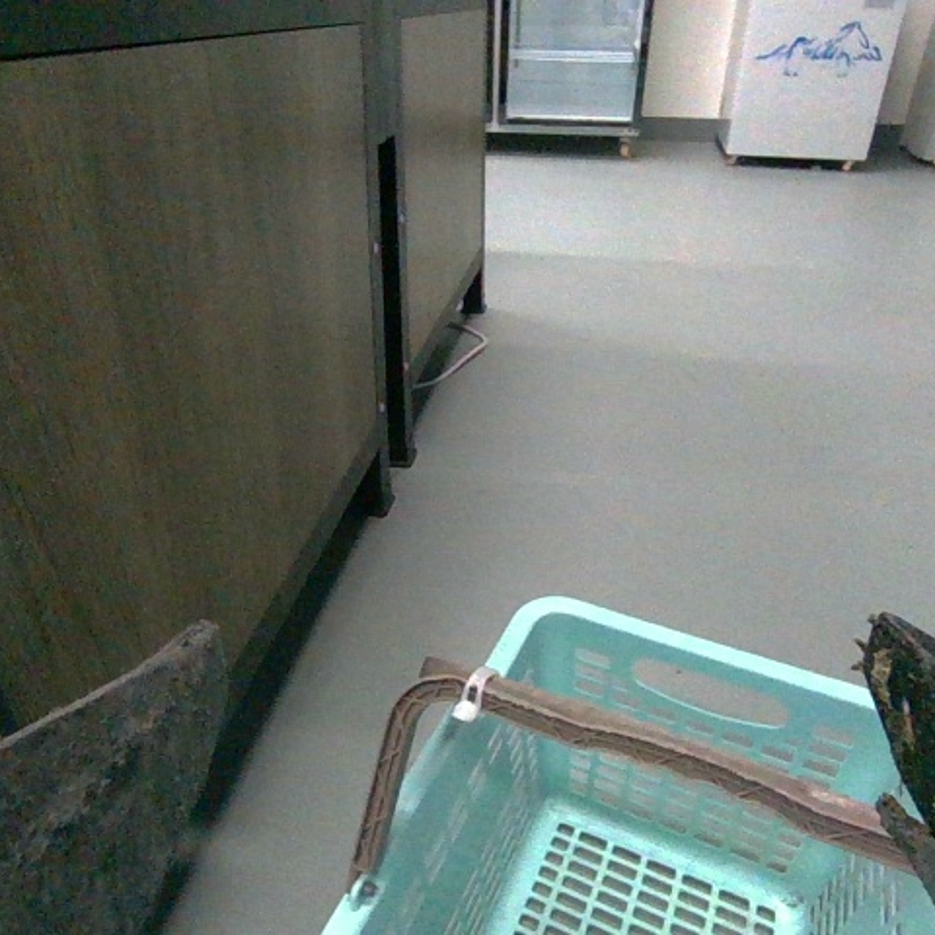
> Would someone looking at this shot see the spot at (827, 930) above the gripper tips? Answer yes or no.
No
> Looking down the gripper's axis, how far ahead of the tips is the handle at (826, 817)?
12.0 centimeters
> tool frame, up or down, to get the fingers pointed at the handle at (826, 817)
Down
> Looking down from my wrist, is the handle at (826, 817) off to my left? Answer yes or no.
No
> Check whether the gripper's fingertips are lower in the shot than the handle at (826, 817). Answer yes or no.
No
